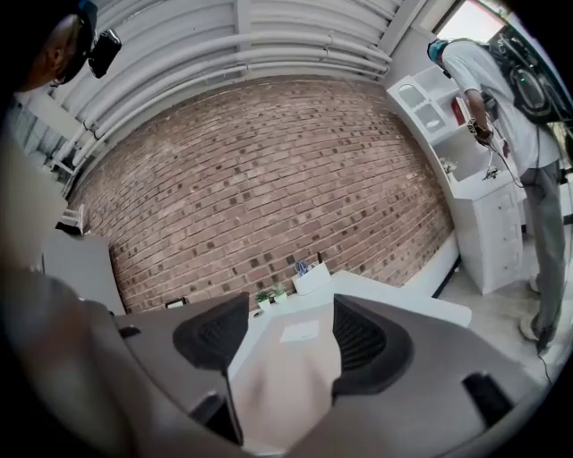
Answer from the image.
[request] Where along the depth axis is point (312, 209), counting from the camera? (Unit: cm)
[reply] Roughly 77.3 centimeters from the viewpoint.
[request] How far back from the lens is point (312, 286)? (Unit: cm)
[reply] 61.2 centimeters.
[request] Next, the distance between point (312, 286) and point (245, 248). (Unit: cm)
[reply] Around 39.4 centimeters, point to point.
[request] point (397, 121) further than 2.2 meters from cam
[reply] no
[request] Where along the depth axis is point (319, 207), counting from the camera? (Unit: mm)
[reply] About 780 millimeters.
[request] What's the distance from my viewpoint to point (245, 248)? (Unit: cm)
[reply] I'd say 69.7 centimeters.
